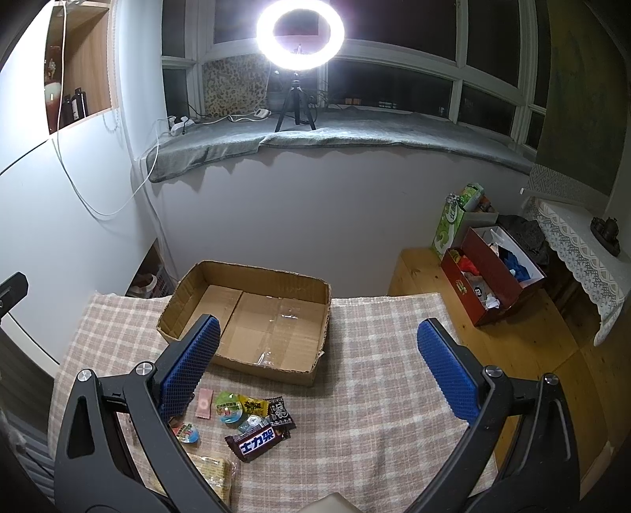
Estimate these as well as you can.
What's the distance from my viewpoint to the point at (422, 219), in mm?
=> I'd estimate 861 mm.
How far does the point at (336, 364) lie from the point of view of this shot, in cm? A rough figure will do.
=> Close to 35 cm.
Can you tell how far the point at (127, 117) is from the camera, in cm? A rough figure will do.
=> 51 cm or so.
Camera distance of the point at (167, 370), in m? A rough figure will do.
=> Approximately 0.07 m.
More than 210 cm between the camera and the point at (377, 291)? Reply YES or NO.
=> NO
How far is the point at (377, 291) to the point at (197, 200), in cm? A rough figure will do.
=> About 85 cm apart.
